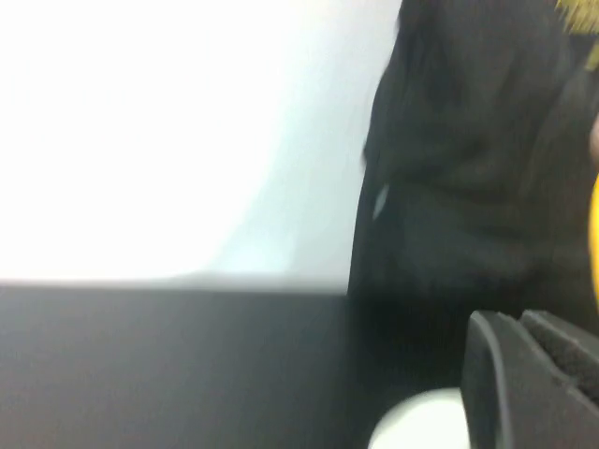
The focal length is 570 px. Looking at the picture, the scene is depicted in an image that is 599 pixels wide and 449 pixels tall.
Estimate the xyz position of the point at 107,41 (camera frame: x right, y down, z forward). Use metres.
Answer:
(-0.158, -0.164, 0.481)

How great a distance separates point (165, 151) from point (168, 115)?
0.110ft

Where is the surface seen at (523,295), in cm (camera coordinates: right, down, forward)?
(21.9, 5.6, 55.1)

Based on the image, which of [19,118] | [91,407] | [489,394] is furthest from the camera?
[19,118]

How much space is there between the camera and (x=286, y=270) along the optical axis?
614 millimetres

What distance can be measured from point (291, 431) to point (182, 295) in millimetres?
191

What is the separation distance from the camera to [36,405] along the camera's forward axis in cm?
37.7

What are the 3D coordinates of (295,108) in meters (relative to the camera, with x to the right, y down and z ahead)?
(-0.001, -0.124, 0.543)

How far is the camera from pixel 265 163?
0.56 m

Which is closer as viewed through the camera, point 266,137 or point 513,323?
point 513,323

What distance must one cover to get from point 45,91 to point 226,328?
25.4 centimetres

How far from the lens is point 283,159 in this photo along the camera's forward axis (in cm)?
56.2

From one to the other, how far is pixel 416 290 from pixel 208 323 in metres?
0.22

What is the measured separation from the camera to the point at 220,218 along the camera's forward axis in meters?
0.57

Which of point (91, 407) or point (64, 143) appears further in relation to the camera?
point (64, 143)

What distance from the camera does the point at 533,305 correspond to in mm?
549

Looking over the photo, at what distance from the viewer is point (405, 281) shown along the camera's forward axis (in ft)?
1.90

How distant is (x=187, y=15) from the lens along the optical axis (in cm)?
48.6

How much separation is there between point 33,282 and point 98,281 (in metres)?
0.06

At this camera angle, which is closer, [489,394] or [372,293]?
[489,394]

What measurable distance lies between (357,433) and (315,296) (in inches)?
6.82

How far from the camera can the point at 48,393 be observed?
0.39 m

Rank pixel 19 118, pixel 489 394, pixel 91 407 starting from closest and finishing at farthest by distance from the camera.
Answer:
1. pixel 489 394
2. pixel 91 407
3. pixel 19 118
